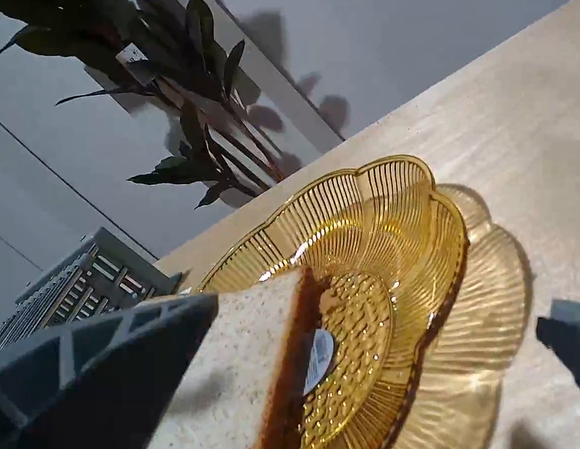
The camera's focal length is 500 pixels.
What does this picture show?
A dark gripper is beside a slice of bread at an amber glass dish with a scalloped rim, on a light wooden surface.
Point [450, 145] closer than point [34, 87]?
yes
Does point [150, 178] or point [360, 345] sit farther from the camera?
point [150, 178]
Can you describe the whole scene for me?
The view is tilted, showing a ribbed amber glass dish on a pale wood-look surface, with a slice of bread and a small whitish label or disc at the dish. Dark gripper parts come in from the left and right edges. Behind them are a grey slotted basket or crate, a plant with dark leaves and a pale grey panelled wall.
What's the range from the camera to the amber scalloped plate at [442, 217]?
23 cm
